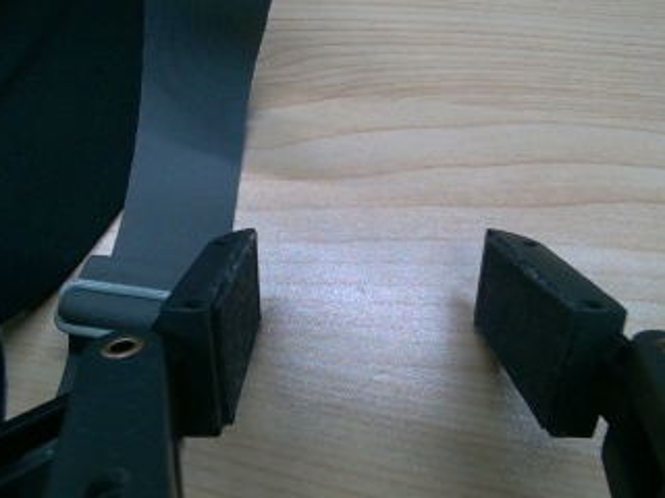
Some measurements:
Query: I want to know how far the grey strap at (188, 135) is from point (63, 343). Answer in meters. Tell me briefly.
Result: Estimated: 0.065 m.
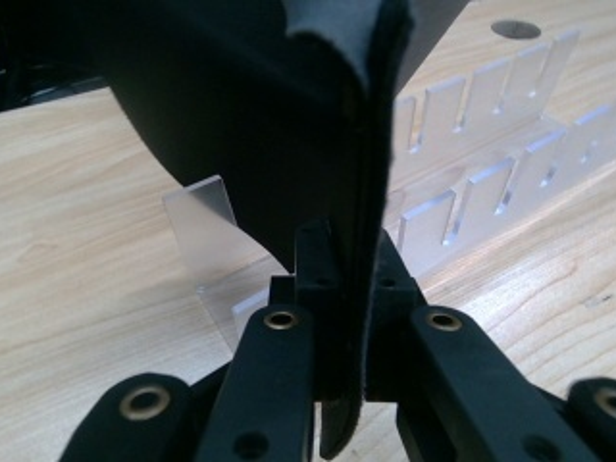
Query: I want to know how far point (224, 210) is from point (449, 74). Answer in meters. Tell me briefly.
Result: Estimated: 0.285 m.
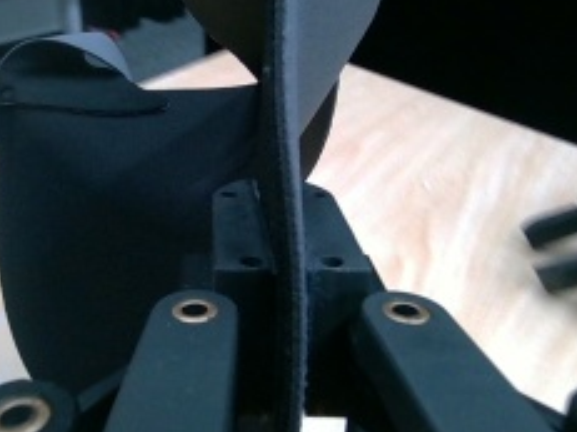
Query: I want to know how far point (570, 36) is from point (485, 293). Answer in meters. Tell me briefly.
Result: Estimated: 0.686 m.
